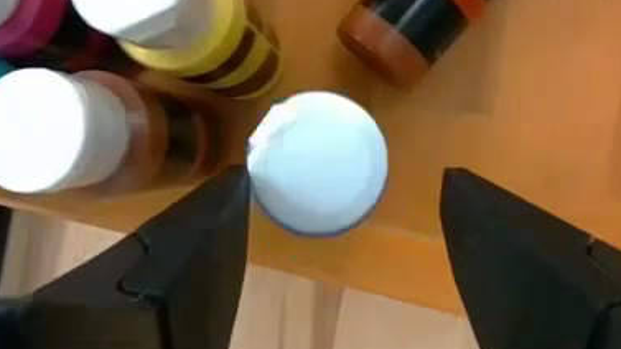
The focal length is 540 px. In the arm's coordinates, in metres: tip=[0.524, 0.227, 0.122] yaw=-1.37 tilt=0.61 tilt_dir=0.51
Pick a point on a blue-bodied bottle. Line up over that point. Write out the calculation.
Blue-bodied bottle: pixel (318, 162)
Where the gripper would land: (349, 201)
Offset right in the image ≈ -0.004 m
Offset up in the image ≈ 0.006 m
Image right, in the arm's axes = (cos(yaw), sin(yaw)) = (cos(-1.37), sin(-1.37)) = (0.199, -0.980)
Image up, in the arm's axes = (-sin(yaw), cos(yaw)) = (0.980, 0.199)
Move = offset right * image right + offset up * image up = -0.004 * (0.199, -0.980) + 0.006 * (0.980, 0.199) = (0.005, 0.005) m
New position = tip + move = (0.524, 0.227) + (0.005, 0.005) = (0.529, 0.232) m
Distance to move = sqrt(0.005^2 + 0.005^2) = 0.007 m
Lined up before the move (within 0.02 m)? 0.007 < 0.02, so yes
